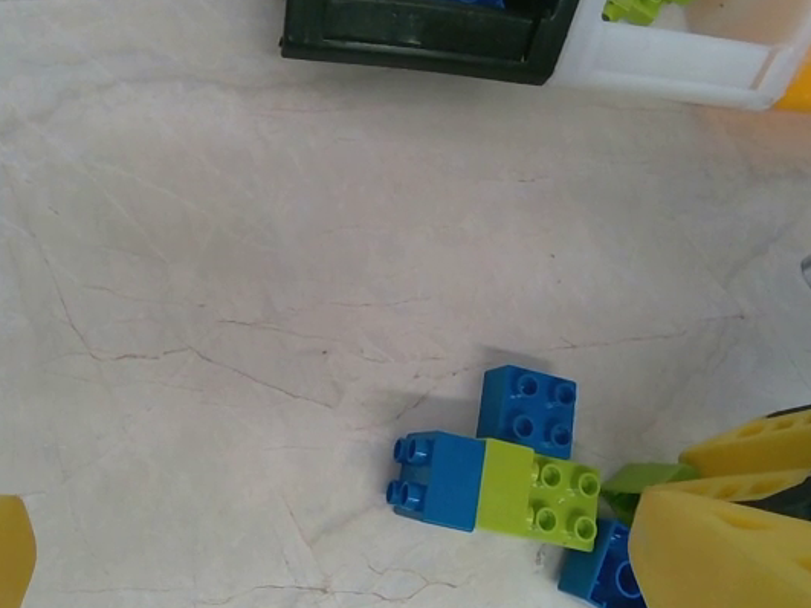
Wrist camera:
The 3D distance between the small blue plastic brick seen at (434,489) and the lime green lego seen at (539,497) comes to 4.8 cm.
The physical width of the lime green lego seen at (539,497) comes out to 3.1 cm.
Measured from the camera, the small blue plastic brick seen at (434,489) is 20.6 cm away.
